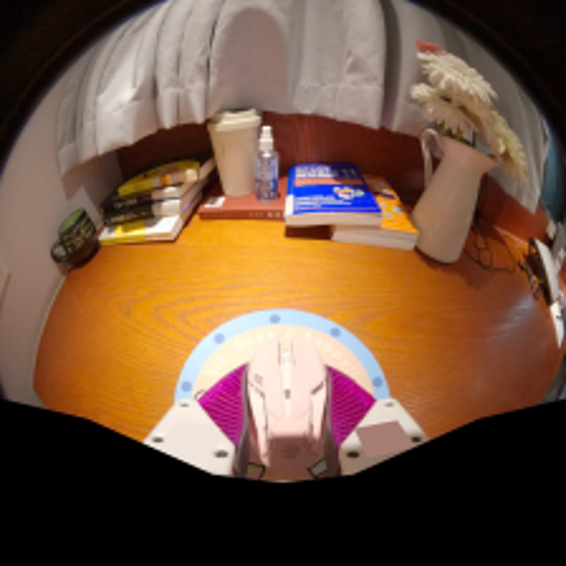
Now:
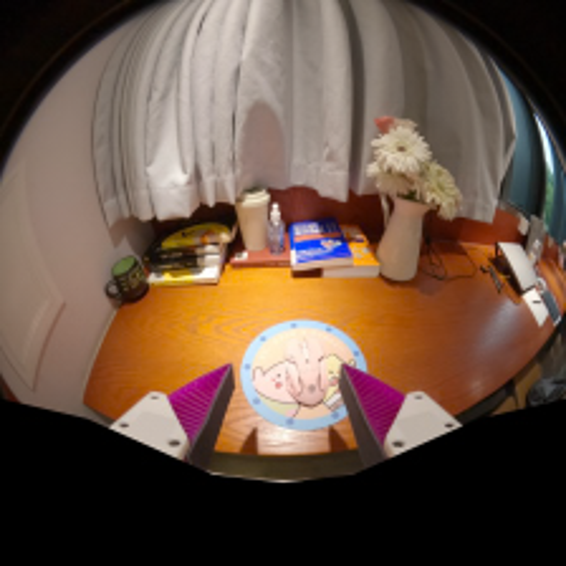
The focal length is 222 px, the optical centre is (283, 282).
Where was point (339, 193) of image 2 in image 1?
[368, 115]
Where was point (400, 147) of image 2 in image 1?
[459, 71]
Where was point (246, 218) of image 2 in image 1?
[223, 147]
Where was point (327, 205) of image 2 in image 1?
[344, 146]
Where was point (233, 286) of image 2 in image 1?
[197, 247]
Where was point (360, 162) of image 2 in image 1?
[396, 89]
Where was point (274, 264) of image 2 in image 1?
[260, 215]
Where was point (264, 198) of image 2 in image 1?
[250, 119]
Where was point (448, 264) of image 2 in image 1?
[494, 249]
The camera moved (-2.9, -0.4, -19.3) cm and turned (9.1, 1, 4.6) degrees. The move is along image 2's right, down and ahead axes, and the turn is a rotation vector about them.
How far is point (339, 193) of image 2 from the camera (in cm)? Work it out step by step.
In image 1: (368, 115)
Lens distortion: too large to triangulate
Depth by eye ≈ 44.8 cm
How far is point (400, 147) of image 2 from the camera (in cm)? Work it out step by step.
In image 1: (459, 71)
Lens distortion: too large to triangulate
Depth by eye ≈ 31.0 cm
